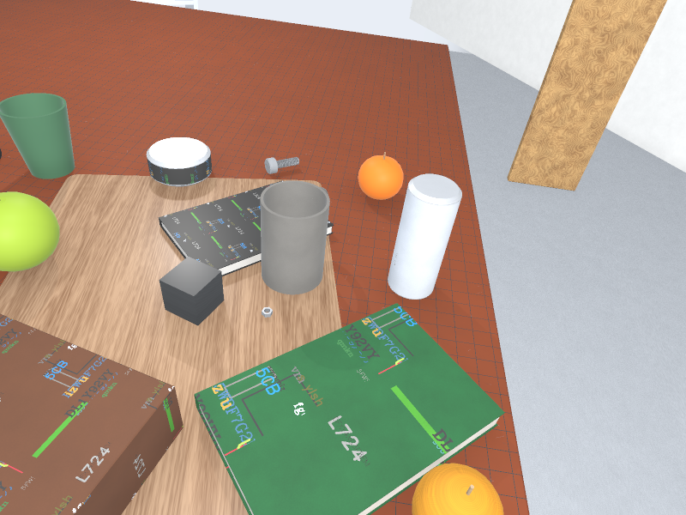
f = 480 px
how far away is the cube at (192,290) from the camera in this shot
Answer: 1.5 ft
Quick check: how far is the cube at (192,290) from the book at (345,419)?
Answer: 0.6 ft
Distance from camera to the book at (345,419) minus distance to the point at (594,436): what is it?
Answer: -3.7 ft
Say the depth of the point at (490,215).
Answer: 7.9 ft
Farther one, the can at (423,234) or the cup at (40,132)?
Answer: The cup
